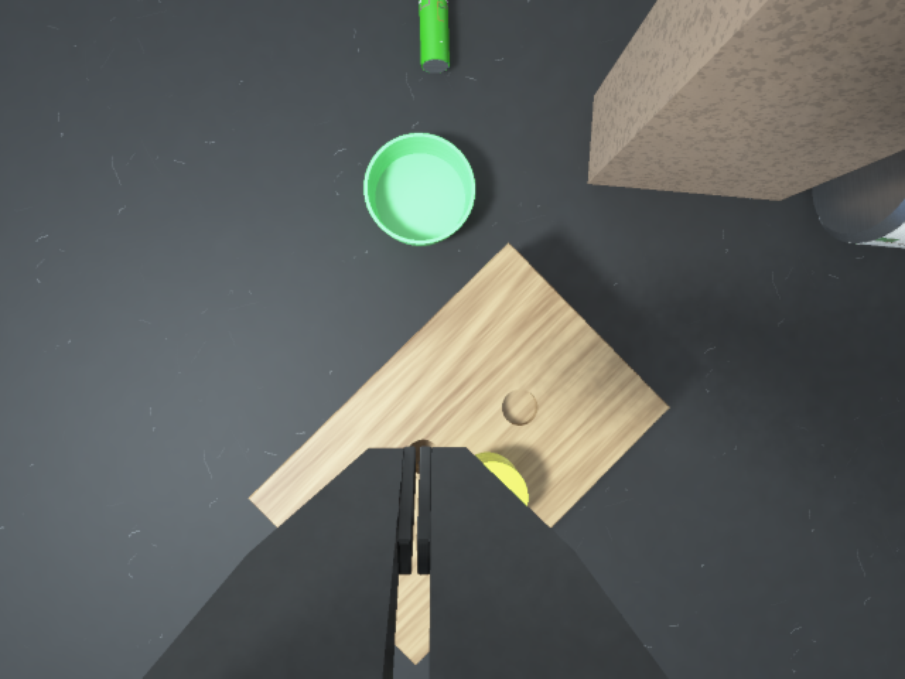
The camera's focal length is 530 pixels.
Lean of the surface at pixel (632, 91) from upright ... 0 degrees
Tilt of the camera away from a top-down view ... 3 degrees
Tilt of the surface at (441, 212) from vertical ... 90 degrees
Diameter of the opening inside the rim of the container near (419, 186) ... 1.9 inches
